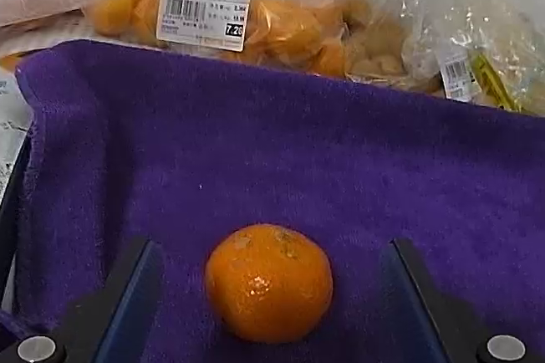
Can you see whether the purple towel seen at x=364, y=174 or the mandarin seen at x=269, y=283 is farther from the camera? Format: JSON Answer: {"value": "purple towel"}
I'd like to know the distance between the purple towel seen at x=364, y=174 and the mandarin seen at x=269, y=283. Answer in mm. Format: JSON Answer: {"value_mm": 117}
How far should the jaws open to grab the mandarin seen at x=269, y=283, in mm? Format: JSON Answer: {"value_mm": 42}
